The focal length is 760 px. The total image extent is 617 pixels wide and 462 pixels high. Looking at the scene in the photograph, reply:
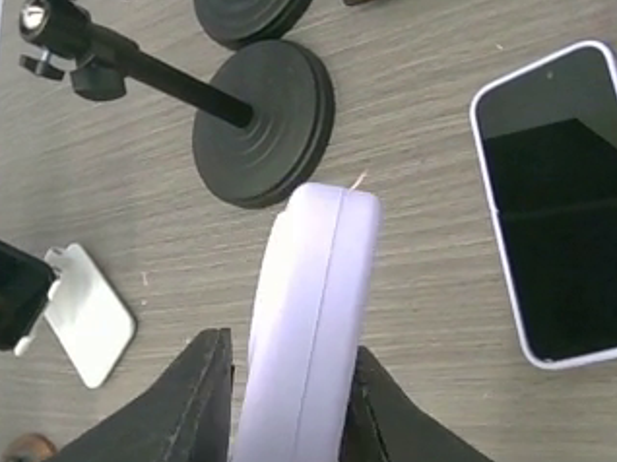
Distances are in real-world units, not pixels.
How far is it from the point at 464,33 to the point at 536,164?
9.6 centimetres

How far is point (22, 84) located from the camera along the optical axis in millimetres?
714

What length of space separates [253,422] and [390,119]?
369mm

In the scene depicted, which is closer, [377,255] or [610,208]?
[610,208]

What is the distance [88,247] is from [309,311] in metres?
0.534

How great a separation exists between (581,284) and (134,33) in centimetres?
41.8

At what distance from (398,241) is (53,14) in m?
0.214

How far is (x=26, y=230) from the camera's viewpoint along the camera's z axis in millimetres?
664

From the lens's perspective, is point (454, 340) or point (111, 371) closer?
point (454, 340)

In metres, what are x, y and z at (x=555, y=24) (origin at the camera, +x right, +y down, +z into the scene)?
(0.127, -0.105, 0.396)

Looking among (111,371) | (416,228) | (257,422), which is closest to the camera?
(257,422)

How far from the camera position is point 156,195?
22.21 inches

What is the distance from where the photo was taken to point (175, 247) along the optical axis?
0.540 m

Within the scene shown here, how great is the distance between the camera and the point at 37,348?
24.32 inches

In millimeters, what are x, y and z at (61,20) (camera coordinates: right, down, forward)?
(-121, -102, 373)

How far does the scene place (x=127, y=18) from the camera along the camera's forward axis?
0.629m

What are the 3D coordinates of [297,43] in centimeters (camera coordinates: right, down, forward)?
(-0.7, -11.9, 49.2)

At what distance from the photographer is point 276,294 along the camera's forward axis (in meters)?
0.099

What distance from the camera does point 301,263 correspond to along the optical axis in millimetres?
101

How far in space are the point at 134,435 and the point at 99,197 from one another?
53.6cm

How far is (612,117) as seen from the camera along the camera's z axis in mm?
358

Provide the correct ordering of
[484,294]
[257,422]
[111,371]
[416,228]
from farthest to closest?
1. [111,371]
2. [416,228]
3. [484,294]
4. [257,422]
